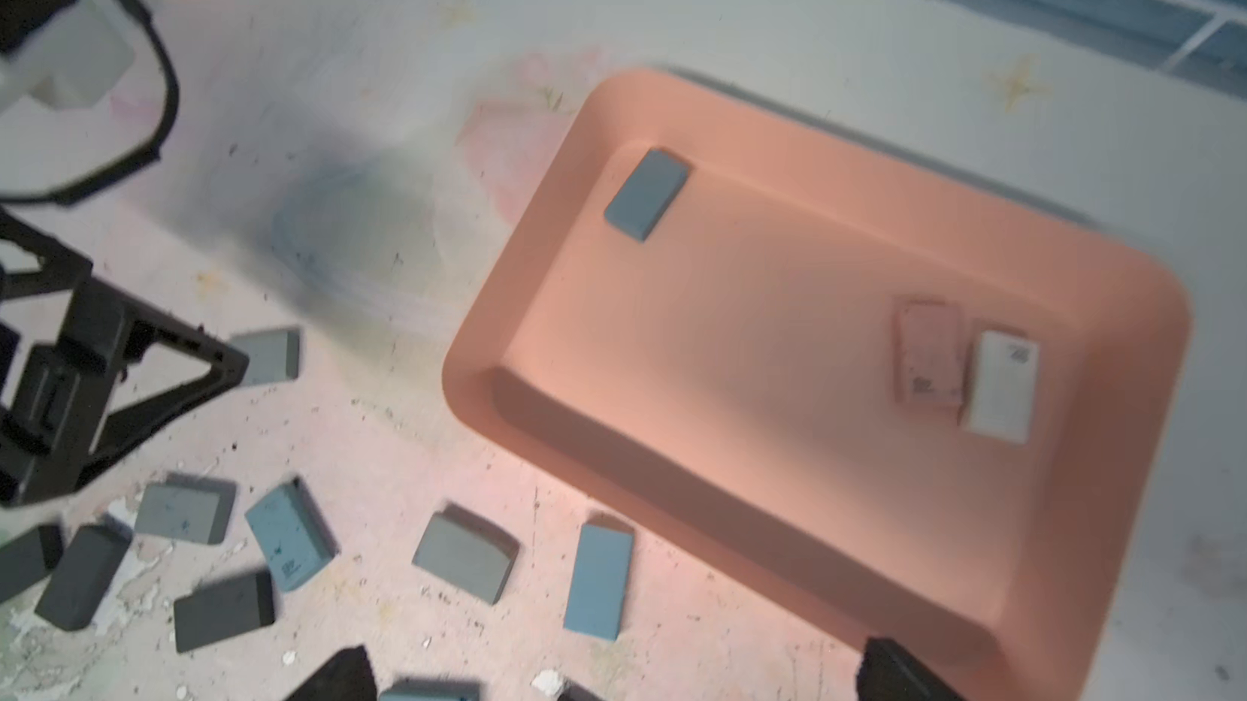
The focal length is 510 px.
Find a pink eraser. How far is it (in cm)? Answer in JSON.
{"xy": [929, 324], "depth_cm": 24.5}
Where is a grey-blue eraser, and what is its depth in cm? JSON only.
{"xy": [643, 198], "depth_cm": 27.3}
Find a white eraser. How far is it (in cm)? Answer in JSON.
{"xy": [1004, 358], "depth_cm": 23.8}
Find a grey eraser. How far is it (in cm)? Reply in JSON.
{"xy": [273, 348], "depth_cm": 28.6}
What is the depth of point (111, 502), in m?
0.279
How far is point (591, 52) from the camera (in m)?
0.314
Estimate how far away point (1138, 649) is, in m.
0.213
